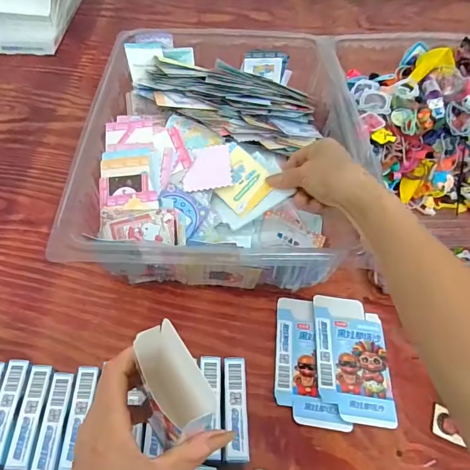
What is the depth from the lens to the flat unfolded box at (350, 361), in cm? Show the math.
Opposite edges: (341, 298), (358, 424)
Physical size parallel to the image plane ≈ 15.1 cm
Size in the image = √((358 - 341)² + (424 - 298)²) = 127 px
Focal length ≈ 390 px
Depth = focal length · physical size / size in the image = 390 · 15.1 / 127 = 46.4 cm
